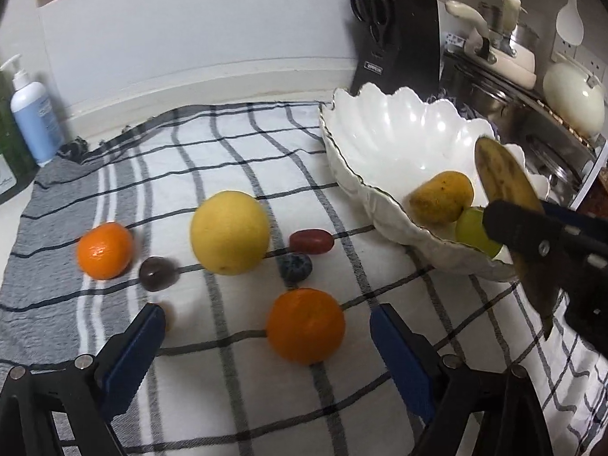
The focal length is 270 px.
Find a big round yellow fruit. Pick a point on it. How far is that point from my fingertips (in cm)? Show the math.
Where the fingertips would meet: pixel (267, 302), depth: about 13.1 cm
Big round yellow fruit: pixel (231, 225), depth: about 16.6 cm
Forward = object depth - fingertip depth = 16.6 - 13.1 = 3.5 cm
Right of the fingertips: about -2.2 cm
Down from the fingertips: about -3.9 cm
Distance = sqrt(forward^2 + right^2 + down^2) = sqrt(3.5^2 + (-2.2)^2 + (-3.9)^2) = 5.7 cm
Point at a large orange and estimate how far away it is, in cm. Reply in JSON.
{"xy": [306, 320], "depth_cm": 13.9}
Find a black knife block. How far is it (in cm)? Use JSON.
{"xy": [408, 61], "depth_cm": 32.3}
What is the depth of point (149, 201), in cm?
24.9
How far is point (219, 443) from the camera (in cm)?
11.9
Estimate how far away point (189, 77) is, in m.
0.36
